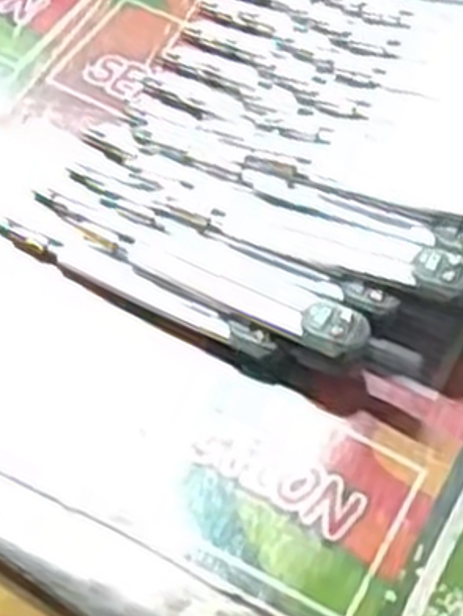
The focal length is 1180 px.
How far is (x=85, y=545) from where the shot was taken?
11.56 inches

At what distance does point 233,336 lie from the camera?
32.3 cm

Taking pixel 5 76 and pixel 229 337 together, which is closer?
pixel 229 337

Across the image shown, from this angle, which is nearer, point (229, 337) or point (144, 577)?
point (144, 577)

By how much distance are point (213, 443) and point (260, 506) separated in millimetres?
22

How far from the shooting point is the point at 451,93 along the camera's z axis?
35.0cm

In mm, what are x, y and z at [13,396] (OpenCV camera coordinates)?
(-58, 23, 320)

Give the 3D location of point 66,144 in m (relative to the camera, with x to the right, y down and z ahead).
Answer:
(-0.051, -0.051, 0.367)

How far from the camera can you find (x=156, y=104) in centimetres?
37.5

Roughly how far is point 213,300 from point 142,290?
0.070 ft

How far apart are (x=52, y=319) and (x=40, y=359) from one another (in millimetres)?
14

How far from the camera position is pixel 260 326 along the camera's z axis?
0.321m

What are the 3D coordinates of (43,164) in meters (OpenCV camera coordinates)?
(-0.058, -0.044, 0.362)

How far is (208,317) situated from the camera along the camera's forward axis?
32.7cm

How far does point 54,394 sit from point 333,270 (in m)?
0.082

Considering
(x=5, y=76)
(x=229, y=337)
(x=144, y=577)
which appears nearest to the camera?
(x=144, y=577)

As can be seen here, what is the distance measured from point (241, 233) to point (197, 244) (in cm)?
1.3

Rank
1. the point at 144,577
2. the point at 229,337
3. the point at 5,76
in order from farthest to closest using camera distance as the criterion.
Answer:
the point at 5,76
the point at 229,337
the point at 144,577

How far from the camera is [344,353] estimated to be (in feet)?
1.019

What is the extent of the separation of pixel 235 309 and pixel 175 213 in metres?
0.036

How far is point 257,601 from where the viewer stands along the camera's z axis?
0.285 m

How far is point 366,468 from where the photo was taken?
12.16 inches
